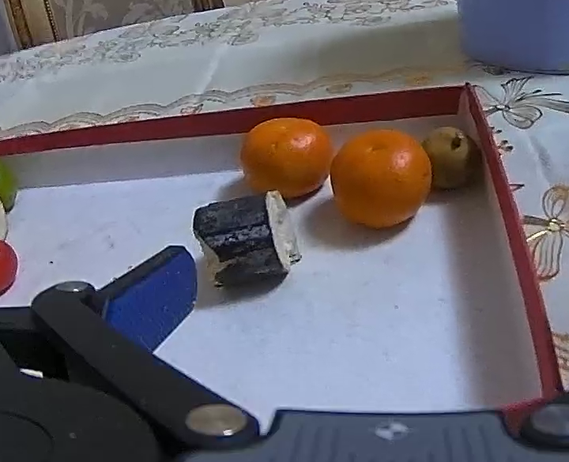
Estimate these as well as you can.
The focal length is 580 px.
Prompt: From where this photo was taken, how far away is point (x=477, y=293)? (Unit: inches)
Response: 8.3 in.

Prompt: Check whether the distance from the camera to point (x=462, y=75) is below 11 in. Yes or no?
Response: No.

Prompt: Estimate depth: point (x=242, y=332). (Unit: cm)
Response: 22.6 cm.

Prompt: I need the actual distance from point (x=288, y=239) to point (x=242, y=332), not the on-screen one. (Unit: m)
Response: 0.048 m.

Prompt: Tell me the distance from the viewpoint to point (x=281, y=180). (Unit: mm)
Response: 275 mm.

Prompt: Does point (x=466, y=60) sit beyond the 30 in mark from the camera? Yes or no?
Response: No.

